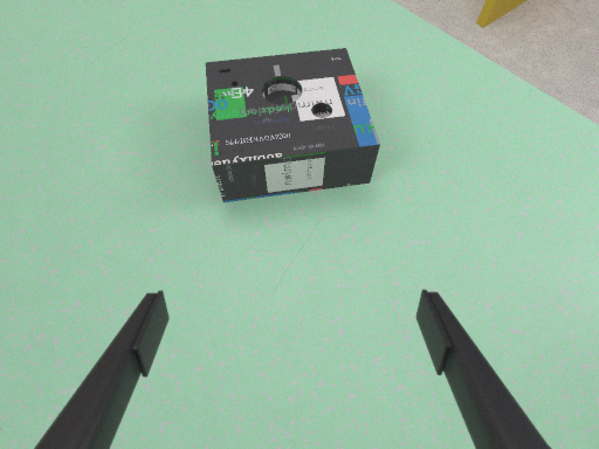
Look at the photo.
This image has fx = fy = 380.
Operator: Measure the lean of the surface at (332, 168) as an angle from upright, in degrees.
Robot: around 0°
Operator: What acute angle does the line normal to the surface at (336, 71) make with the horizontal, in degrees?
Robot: around 90°
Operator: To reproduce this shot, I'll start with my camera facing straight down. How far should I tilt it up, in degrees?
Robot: around 30°
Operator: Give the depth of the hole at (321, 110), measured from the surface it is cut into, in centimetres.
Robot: around 1.2 cm
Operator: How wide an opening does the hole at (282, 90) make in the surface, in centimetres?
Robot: around 3.9 cm
